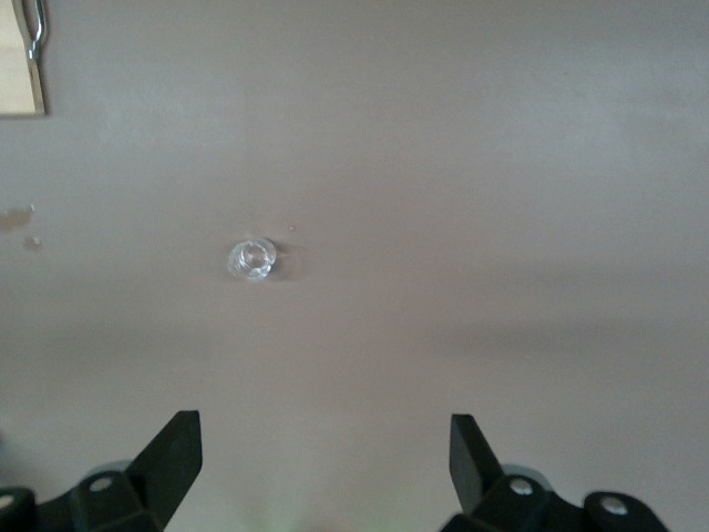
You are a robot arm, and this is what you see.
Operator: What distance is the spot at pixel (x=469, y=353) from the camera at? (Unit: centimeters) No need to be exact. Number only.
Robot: 59
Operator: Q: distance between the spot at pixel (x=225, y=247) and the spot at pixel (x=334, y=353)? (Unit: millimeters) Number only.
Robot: 204
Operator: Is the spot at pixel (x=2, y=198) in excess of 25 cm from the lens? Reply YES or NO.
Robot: YES
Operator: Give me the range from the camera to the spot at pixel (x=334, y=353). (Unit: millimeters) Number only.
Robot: 593
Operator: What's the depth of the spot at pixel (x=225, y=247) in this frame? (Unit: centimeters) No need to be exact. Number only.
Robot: 56
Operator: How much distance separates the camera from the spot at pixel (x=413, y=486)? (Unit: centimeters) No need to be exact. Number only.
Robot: 64
